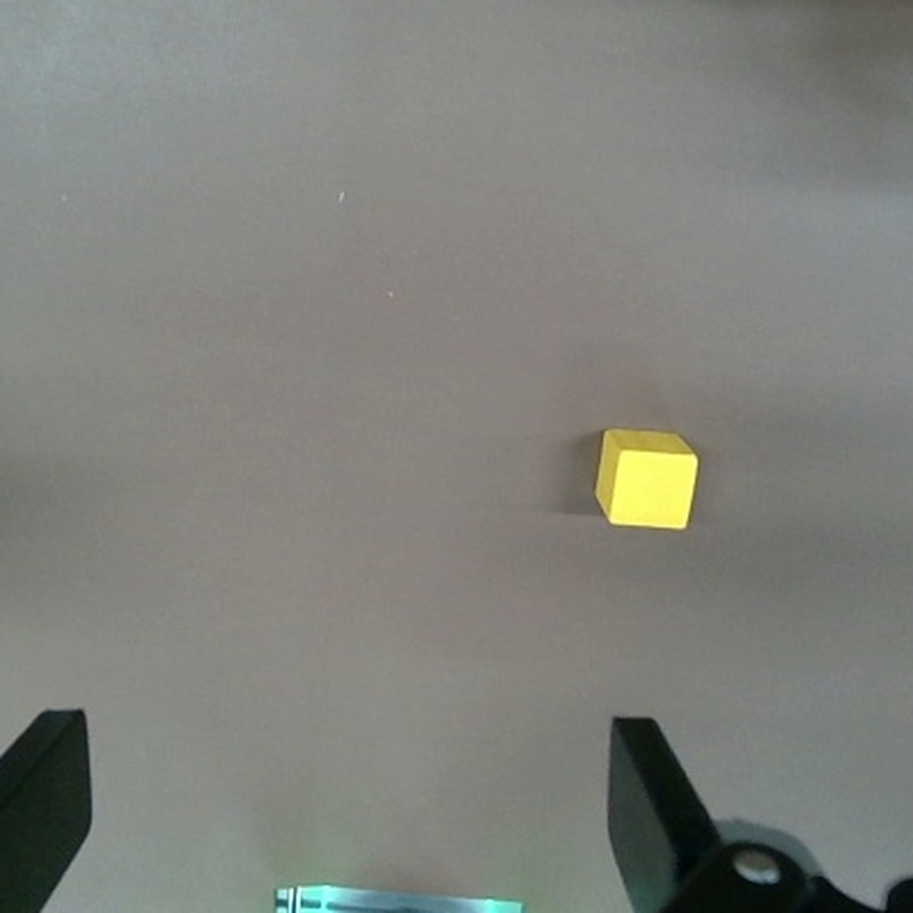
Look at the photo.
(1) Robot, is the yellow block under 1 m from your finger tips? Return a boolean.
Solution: True
